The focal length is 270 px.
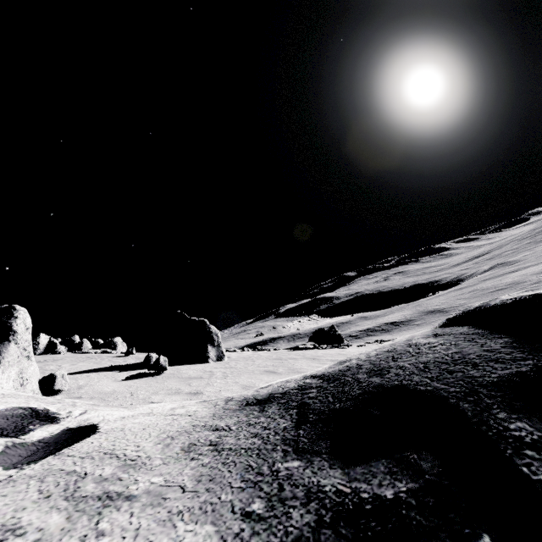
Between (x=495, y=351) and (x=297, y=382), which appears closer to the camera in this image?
(x=495, y=351)

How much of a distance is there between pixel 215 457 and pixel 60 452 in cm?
143

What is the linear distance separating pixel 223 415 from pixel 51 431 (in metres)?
2.02

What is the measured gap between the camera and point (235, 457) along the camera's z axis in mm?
2383

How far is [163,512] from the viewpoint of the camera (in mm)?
1869

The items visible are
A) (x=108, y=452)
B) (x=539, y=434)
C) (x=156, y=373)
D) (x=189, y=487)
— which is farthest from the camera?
(x=156, y=373)

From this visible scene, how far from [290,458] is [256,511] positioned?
0.52 meters

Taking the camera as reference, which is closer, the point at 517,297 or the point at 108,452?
the point at 108,452

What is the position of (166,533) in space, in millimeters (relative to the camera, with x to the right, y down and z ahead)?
(-664, 1664, 1721)

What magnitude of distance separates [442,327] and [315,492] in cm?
303

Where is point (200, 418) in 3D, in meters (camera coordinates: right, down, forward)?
(-0.83, 1.74, 3.19)

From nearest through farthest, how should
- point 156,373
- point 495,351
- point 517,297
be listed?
point 495,351, point 517,297, point 156,373

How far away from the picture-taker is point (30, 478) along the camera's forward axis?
212 cm

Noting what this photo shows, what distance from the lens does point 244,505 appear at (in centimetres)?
189

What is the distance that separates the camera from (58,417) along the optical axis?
3.49m

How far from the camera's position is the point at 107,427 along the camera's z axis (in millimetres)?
3064

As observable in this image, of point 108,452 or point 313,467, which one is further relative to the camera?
point 108,452

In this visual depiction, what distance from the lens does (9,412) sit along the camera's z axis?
11.0 feet

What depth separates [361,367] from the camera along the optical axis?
3.34 m

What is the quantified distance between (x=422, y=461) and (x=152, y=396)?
663 centimetres

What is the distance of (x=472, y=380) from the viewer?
8.01ft

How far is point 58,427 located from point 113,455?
4.55 feet

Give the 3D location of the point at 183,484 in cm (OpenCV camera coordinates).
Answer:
(-69, 169, 214)
